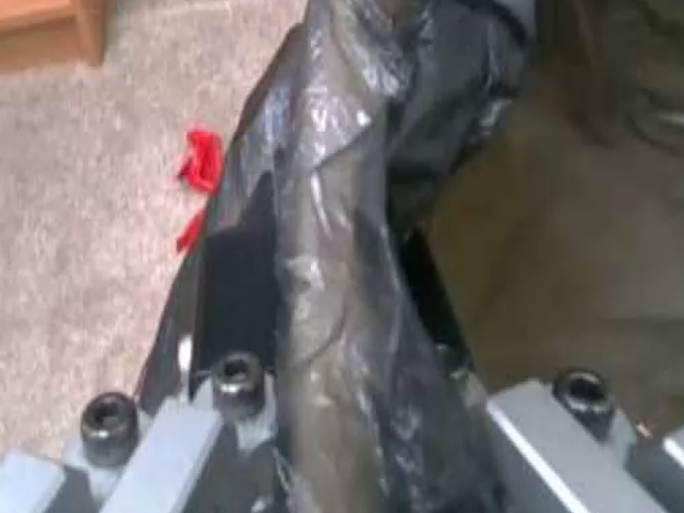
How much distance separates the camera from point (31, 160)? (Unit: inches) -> ~26.3 inches
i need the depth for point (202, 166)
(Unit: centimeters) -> ~65.3 centimeters
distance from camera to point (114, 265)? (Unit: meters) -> ~0.609 meters
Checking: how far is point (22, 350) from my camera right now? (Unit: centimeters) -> ~56.8 centimeters
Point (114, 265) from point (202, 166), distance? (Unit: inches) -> ~4.5 inches
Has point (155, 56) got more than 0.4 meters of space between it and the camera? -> yes
